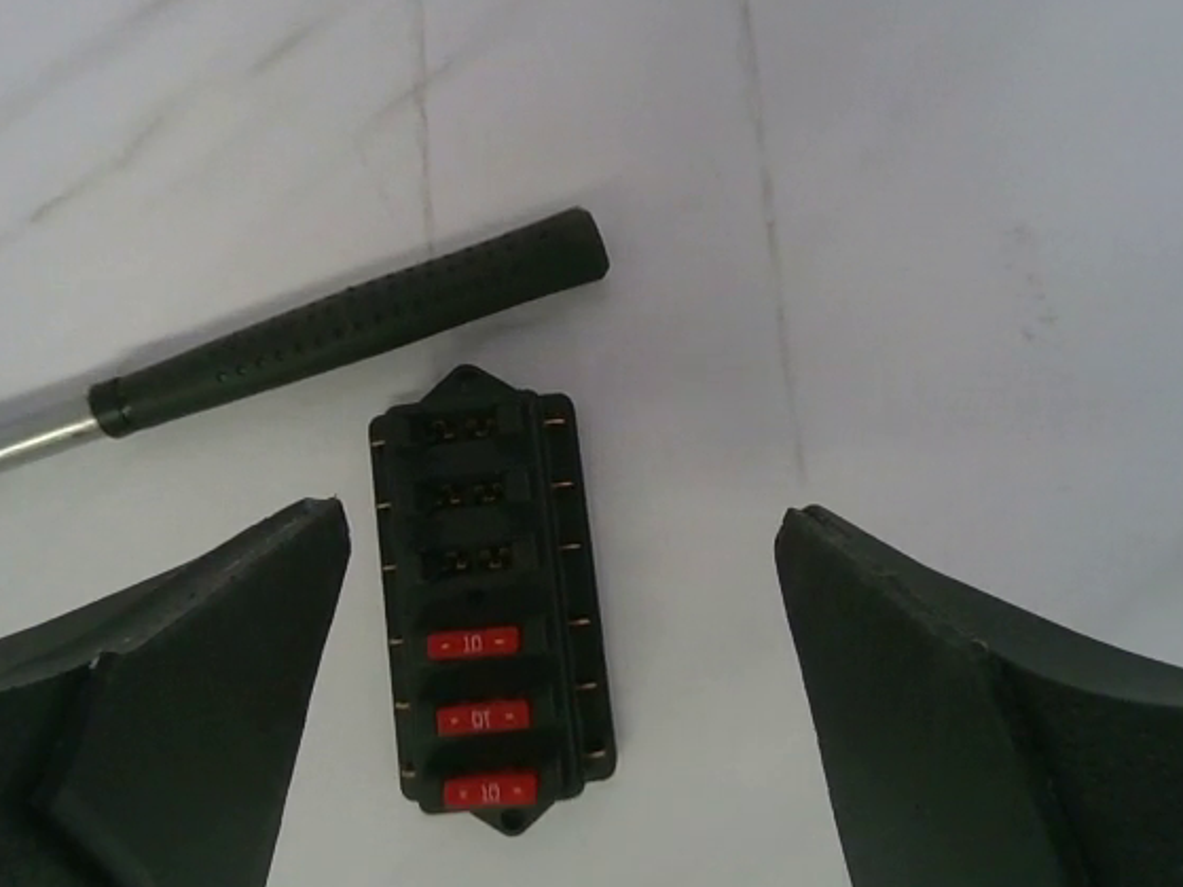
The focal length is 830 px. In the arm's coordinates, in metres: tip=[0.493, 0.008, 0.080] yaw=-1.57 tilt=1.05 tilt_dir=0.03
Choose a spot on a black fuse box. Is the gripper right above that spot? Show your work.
Black fuse box: at (502, 716)
Going straight down, the gripper lands at: (566, 532)
Error right in the picture ≈ -0.015 m
Error up in the picture ≈ -0.042 m
Picture right, in the arm's axes = (cos(yaw), sin(yaw)) = (cos(-1.57), sin(-1.57)) = (0.001, -1.000)
Picture up, in the arm's axes = (-sin(yaw), cos(yaw)) = (1.000, 0.001)
Move = error right × picture right + error up × picture up = -0.015 × (0.001, -1.000) + (-0.042) × (1.000, 0.001) = (-0.042, 0.015) m
Target = tip + move = (0.493, 0.008) + (-0.042, 0.015) = (0.451, 0.023) m
Length of the move = √((-0.042)² + 0.015²) = 0.045 m
Lined up (within 0.02 m)? 0.045 ≥ 0.02, so no
